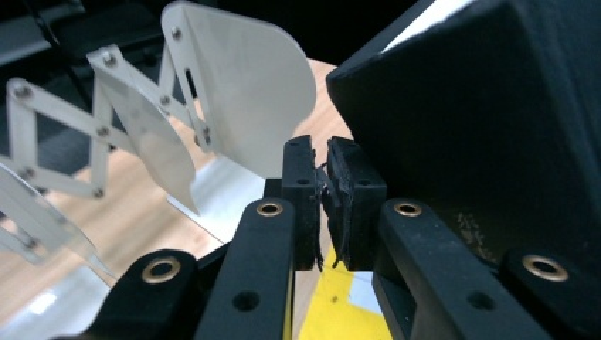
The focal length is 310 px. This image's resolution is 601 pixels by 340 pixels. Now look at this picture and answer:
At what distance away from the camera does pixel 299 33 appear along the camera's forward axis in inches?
52.53

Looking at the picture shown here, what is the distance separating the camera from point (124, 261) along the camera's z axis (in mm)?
275

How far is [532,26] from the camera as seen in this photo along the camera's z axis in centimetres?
6.1

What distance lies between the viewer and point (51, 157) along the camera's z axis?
1321 millimetres

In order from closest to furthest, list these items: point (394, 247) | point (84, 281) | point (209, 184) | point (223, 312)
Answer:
1. point (223, 312)
2. point (394, 247)
3. point (84, 281)
4. point (209, 184)

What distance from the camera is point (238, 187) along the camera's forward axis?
1.095 ft

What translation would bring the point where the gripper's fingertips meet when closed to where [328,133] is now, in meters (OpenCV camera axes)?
(0.031, -0.043, 0.293)

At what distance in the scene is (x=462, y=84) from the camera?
0.241 feet

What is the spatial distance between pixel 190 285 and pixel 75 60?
1437 millimetres

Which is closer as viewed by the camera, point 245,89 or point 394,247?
point 394,247

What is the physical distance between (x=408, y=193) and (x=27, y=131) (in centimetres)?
25.6

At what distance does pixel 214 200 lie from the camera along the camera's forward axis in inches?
12.66

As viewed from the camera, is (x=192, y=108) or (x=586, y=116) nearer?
(x=586, y=116)

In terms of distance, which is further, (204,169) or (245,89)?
(204,169)

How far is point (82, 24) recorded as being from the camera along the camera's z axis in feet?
4.200

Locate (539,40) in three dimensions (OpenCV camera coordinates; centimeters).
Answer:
(4.8, -2.6, 6.2)

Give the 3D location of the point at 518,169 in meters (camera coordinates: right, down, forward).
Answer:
(0.054, 0.000, 0.076)

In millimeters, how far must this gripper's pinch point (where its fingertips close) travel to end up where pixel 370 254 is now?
38

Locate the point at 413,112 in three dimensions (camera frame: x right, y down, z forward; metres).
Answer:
(0.032, -0.016, 0.087)

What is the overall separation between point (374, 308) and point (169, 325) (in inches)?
6.27

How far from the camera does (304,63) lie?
0.211m

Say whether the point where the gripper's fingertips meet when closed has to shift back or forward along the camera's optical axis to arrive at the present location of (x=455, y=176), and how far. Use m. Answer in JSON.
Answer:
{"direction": "back", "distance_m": 0.020}

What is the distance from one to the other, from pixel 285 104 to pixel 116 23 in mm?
1411

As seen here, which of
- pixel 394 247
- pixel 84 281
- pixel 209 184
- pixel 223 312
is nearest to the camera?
pixel 223 312

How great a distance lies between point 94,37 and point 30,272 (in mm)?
1245

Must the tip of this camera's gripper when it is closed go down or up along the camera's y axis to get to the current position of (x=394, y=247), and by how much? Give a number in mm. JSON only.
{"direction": "down", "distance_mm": 22}

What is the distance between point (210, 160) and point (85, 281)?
16.7 cm
